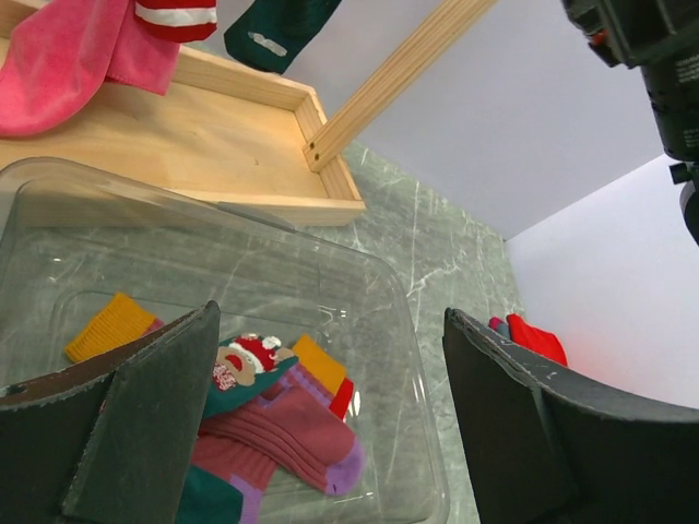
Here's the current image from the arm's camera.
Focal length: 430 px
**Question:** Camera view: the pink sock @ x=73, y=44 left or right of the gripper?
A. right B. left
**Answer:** B

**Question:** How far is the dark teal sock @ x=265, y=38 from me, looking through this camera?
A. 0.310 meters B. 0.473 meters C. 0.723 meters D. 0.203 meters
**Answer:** B

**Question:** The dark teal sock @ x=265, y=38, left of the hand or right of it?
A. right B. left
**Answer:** B

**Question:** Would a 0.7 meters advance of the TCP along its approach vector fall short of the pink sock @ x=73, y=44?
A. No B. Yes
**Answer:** A

